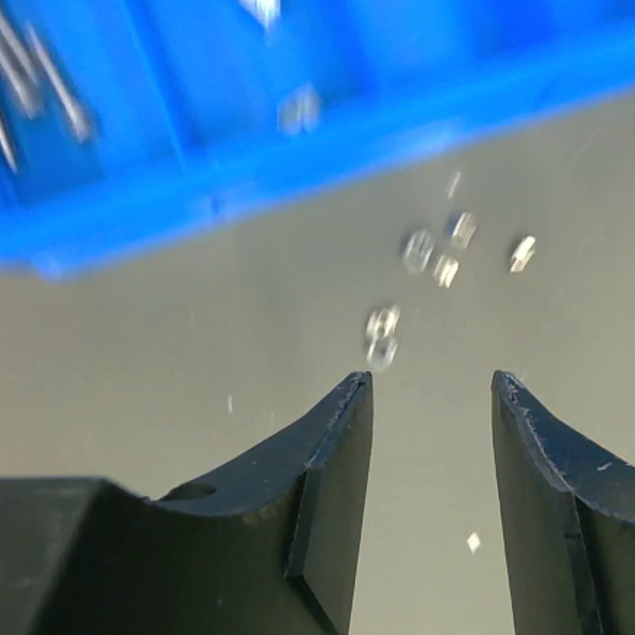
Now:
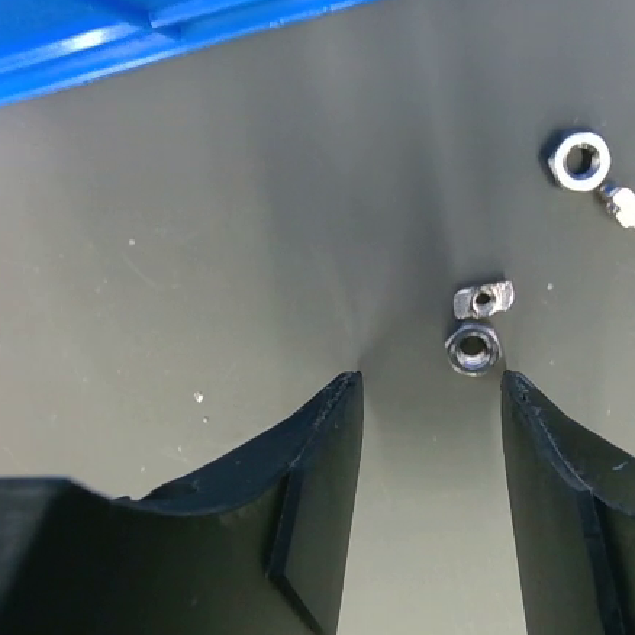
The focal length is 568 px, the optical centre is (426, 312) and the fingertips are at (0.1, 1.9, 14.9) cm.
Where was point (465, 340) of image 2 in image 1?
[381, 345]
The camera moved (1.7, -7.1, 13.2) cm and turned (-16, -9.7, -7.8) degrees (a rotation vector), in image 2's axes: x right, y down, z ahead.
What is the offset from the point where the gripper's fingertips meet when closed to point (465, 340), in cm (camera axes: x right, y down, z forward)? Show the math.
Same point in image 1: (381, 345)
Lens distortion: small
With the camera's turn undone = (381, 345) rotated by (16, 9.7, 7.8) degrees = (485, 184)
Shift in y = 184 − 340 = -156 px
Pixels from centre = 184 − 312 = -128 px
Depth = (focal length × move down − pixels from centre × move ahead) ÷ shift = (568 × (-7.1) − (-128) × 13.2) ÷ (-156) = (-4032.8 − (-1689.6)) ÷ (-156) = -2343.2 ÷ (-156) = 15.0 cm
Right of the camera = (x − centre x) × depth ÷ focal length = (465 − 426) × 15.0 ÷ 568 = 1.0 cm
Down from the camera = (y − centre y) × depth ÷ focal length = (340 − 312) × 15.0 ÷ 568 = 0.7 cm
Offset = (right, down, depth) − fingertips = (1.0, 0.7, 15.0) − (0.1, 1.9, 14.9) = (0.9, -1.2, 0.1) cm
Between the fingers? maybe
